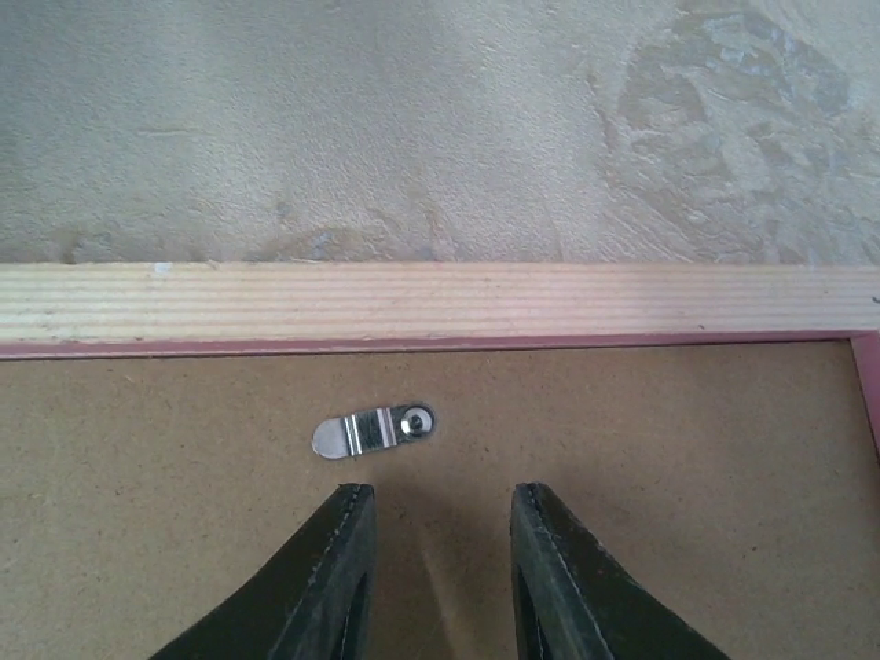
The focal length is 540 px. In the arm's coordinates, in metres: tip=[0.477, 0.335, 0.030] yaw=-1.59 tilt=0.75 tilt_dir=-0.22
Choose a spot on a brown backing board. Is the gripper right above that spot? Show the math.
Brown backing board: at (719, 464)
Spot straight below the gripper: (433, 510)
Error right in the picture ≈ 0.065 m
Error up in the picture ≈ 0.010 m
Picture right, in the arm's axes = (cos(yaw), sin(yaw)) = (cos(-1.59), sin(-1.59)) = (-0.019, -1.000)
Picture up, in the arm's axes = (-sin(yaw), cos(yaw)) = (1.000, -0.019)
Move = error right × picture right + error up × picture up = 0.065 × (-0.019, -1.000) + 0.010 × (1.000, -0.019) = (0.009, -0.065) m
Goal = tip + move = (0.477, 0.335) + (0.009, -0.065) = (0.486, 0.270) m
Distance to move = √(0.009² + (-0.065)²) = 0.066 m
Lined up (within 0.02 m)? 0.066 ≥ 0.02, so no
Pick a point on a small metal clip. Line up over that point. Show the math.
Small metal clip: at (377, 429)
Spot straight below the gripper: (433, 510)
Error right in the picture ≈ -0.011 m
Error up in the picture ≈ 0.016 m
Picture right, in the arm's axes = (cos(yaw), sin(yaw)) = (cos(-1.59), sin(-1.59)) = (-0.019, -1.000)
Picture up, in the arm's axes = (-sin(yaw), cos(yaw)) = (1.000, -0.019)
Move = error right × picture right + error up × picture up = -0.011 × (-0.019, -1.000) + 0.016 × (1.000, -0.019) = (0.016, 0.011) m
Goal = tip + move = (0.477, 0.335) + (0.016, 0.011) = (0.493, 0.346) m
Distance to move = √(0.016² + 0.011²) = 0.019 m
Already lined up (within 0.02 m)? 0.019 < 0.02, so yes
